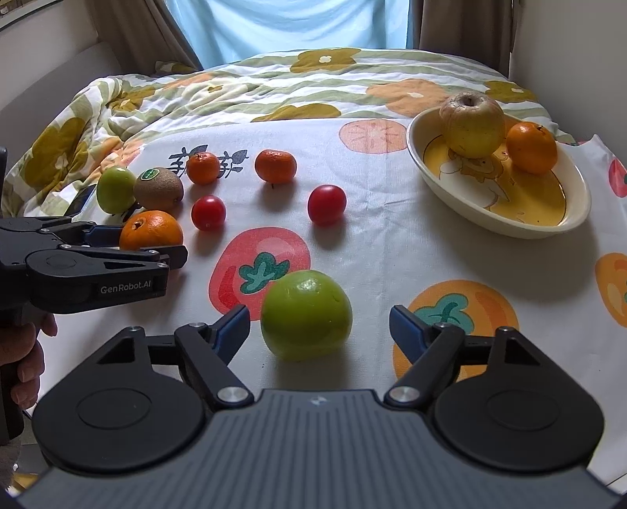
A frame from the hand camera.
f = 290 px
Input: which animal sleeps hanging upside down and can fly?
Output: a bat
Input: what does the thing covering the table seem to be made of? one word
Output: fabric
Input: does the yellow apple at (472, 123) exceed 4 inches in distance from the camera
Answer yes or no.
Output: yes
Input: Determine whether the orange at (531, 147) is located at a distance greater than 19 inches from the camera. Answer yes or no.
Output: no
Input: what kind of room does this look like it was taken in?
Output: it looks like a bedroom, with a bed and a curtained window in the back.
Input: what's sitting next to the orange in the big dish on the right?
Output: a yellowish apple
